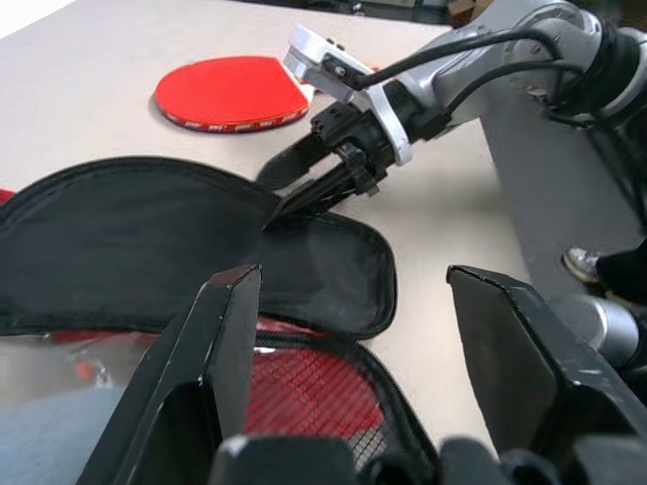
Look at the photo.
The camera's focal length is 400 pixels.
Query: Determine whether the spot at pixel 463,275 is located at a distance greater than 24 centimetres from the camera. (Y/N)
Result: N
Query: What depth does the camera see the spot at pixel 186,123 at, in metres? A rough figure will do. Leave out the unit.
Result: 0.39
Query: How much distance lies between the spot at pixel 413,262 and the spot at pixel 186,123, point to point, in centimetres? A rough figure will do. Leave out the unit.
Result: 26
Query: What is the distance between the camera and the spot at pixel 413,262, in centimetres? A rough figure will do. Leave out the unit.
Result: 29
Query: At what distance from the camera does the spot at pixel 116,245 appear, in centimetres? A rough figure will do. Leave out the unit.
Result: 26
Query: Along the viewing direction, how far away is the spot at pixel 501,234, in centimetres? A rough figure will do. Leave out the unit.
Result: 33
